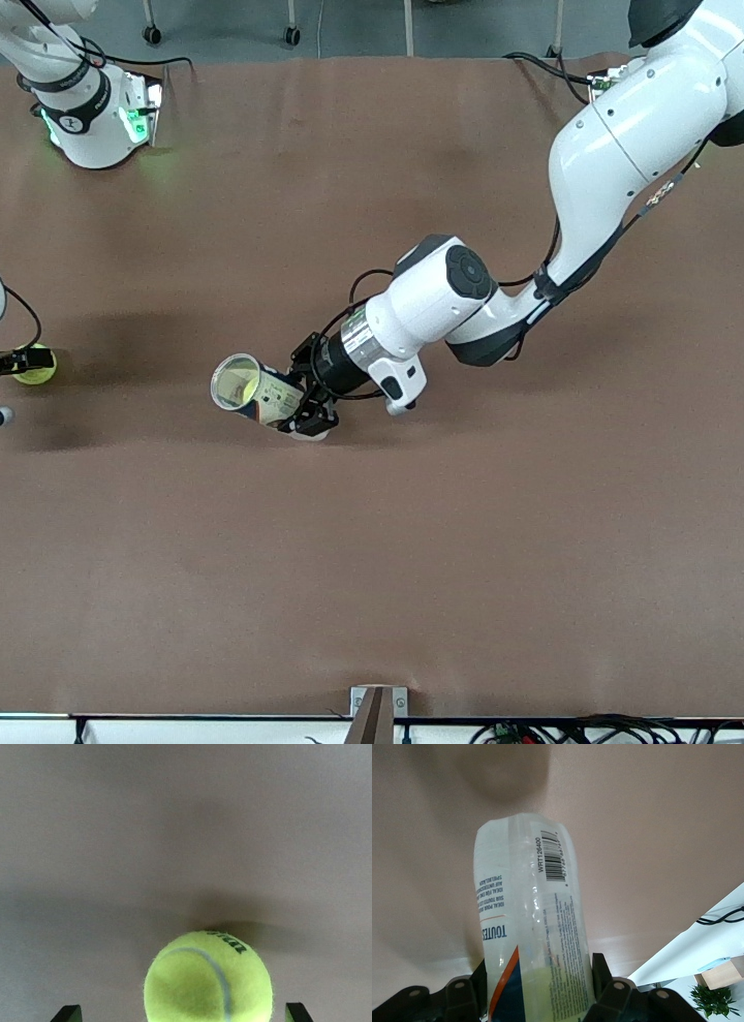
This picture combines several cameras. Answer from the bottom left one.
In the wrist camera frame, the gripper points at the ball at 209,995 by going up.
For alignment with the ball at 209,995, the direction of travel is right.
